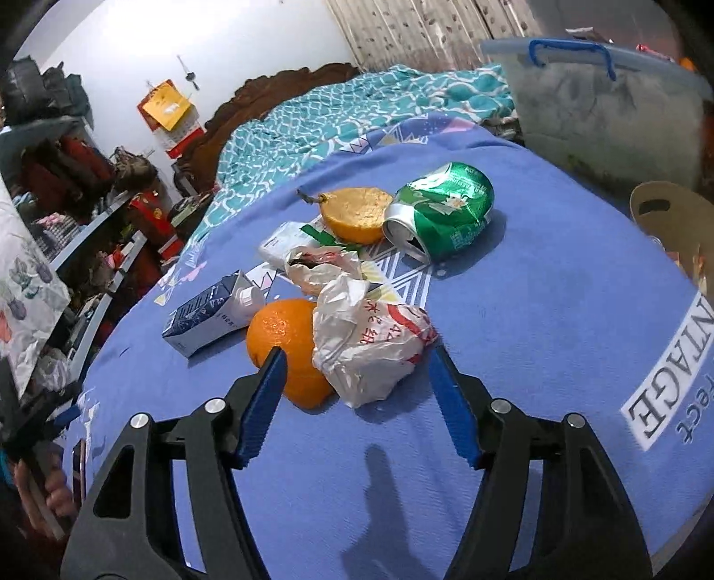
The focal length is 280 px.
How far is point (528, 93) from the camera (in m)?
0.347
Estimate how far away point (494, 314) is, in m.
0.174
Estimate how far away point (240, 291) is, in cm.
26.0
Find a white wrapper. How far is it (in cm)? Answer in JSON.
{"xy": [368, 343], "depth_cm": 13.8}
